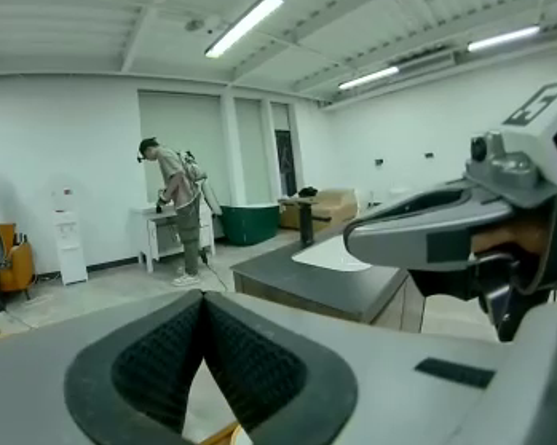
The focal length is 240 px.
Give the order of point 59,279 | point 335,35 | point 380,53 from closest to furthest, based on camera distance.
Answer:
point 59,279 < point 335,35 < point 380,53

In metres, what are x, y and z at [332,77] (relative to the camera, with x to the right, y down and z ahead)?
(1.122, -2.553, 4.033)

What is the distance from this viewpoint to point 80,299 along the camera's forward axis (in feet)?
5.909

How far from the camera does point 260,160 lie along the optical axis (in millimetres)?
4533

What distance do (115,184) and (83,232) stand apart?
0.752 m

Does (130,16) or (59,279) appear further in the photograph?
(59,279)

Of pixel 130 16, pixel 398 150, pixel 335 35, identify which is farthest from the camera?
pixel 398 150

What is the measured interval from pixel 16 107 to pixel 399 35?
211.74 inches

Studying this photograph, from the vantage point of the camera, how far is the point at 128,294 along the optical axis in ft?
6.724

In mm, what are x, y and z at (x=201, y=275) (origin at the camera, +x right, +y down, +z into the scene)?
(-806, 599, 2568)

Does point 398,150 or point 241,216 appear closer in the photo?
point 241,216

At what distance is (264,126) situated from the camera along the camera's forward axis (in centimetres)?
446.9

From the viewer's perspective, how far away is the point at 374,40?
10.197ft

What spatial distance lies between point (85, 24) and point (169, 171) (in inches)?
72.91

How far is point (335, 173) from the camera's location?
569.3 centimetres

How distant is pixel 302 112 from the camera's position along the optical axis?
500.0cm

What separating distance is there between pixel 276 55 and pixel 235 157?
5.765ft

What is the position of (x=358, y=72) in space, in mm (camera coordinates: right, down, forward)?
(1623, -2641, 4045)

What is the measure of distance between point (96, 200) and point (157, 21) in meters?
2.286

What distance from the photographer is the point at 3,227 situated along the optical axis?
1556 millimetres

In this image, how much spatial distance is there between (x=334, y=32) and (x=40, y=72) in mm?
3860

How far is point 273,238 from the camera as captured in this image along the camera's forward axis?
13.005 ft

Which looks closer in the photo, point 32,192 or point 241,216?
point 32,192
